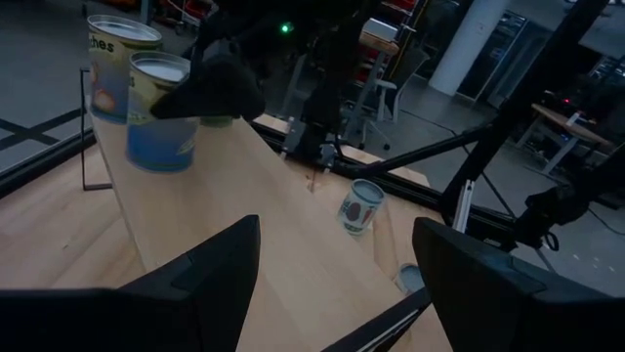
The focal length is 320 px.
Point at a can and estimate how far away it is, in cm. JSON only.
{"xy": [120, 37], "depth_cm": 30.5}
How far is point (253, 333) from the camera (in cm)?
20.7
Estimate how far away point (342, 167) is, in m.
0.750
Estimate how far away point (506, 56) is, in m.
4.938
